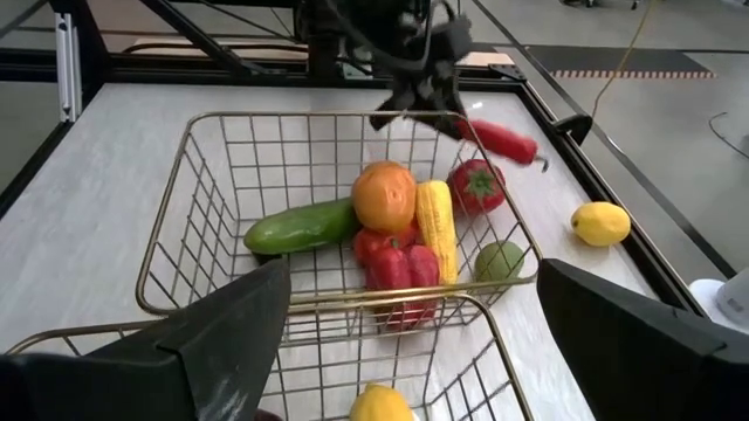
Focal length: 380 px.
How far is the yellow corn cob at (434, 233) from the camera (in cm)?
39.1
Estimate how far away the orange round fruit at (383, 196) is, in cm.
38.5
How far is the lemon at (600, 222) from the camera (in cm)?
44.0
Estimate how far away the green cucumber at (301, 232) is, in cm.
38.9
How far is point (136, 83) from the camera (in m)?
0.621
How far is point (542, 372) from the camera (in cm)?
34.8
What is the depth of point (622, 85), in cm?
284.4
